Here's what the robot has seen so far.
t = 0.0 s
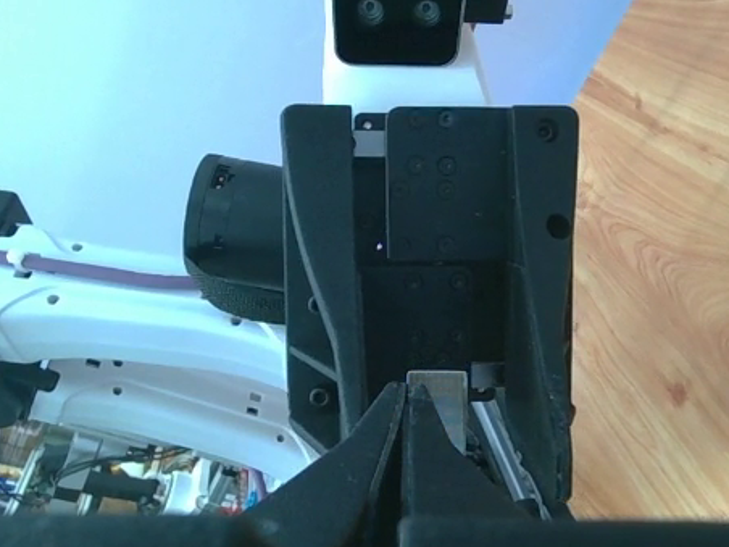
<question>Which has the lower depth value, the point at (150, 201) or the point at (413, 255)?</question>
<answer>The closer one is the point at (413, 255).</answer>
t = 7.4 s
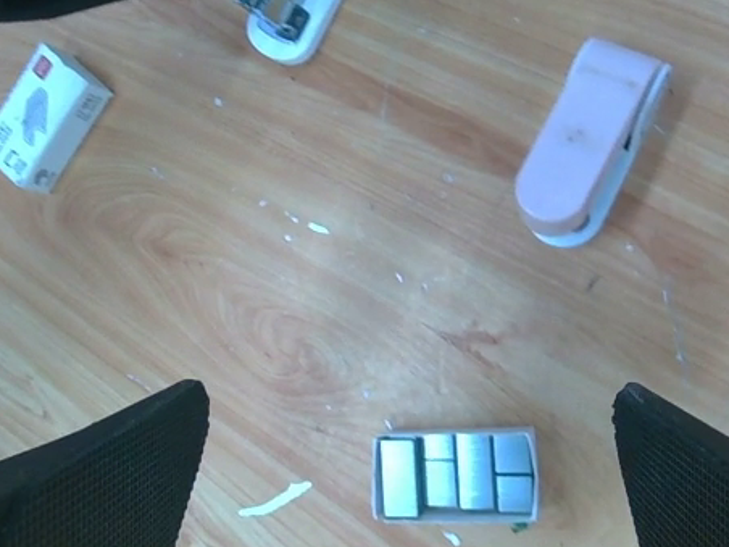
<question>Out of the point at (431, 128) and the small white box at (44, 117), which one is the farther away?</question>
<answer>Farther: the small white box at (44, 117)</answer>
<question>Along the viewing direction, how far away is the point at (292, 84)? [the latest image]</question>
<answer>It's 28.0 centimeters away.</answer>
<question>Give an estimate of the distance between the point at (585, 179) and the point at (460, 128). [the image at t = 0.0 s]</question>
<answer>It comes to 42.6 centimeters.</answer>
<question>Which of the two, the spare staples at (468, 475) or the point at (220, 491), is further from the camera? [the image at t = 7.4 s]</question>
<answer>The point at (220, 491) lies farther out.</answer>
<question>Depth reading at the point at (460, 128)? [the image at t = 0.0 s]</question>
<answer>Estimated at 22.1 centimeters.</answer>
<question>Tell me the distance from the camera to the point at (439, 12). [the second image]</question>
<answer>I'd estimate 25.9 centimeters.</answer>
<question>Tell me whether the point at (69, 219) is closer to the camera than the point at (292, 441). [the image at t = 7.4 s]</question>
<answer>No.</answer>
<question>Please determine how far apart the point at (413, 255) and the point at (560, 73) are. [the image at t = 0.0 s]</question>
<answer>Best guess: 57.0 centimeters.</answer>
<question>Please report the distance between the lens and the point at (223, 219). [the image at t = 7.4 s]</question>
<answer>The camera is 28.8 centimeters from the point at (223, 219).</answer>
